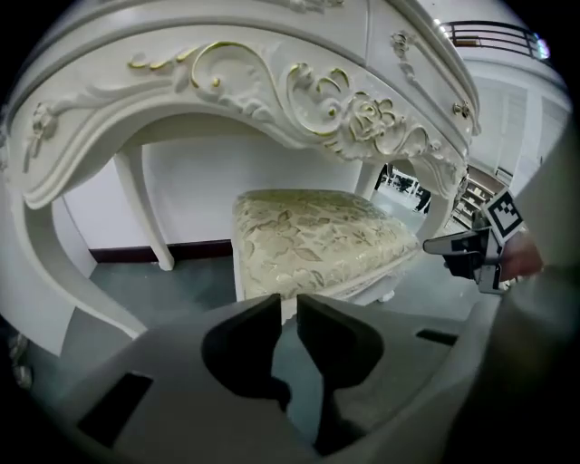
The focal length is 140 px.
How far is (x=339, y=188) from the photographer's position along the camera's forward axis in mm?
642

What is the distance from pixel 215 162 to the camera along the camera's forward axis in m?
0.402

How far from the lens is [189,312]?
421 millimetres

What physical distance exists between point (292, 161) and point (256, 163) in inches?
5.46

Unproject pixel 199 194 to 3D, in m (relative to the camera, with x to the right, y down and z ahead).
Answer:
(-0.336, -0.138, 0.456)

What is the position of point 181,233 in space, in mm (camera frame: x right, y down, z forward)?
(-486, 12, 530)

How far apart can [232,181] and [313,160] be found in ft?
1.072

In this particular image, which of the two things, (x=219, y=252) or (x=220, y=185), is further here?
(x=219, y=252)

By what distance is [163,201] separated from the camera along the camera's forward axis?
409mm

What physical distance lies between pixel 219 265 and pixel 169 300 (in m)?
0.289

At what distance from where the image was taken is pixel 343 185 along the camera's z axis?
2.081 feet

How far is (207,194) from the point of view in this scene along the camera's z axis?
18.48 inches

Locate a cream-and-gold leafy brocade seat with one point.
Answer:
[317, 240]

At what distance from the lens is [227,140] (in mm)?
371

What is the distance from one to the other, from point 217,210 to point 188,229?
0.170m

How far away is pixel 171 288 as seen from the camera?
1.554 ft

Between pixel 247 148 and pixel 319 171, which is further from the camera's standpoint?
pixel 319 171
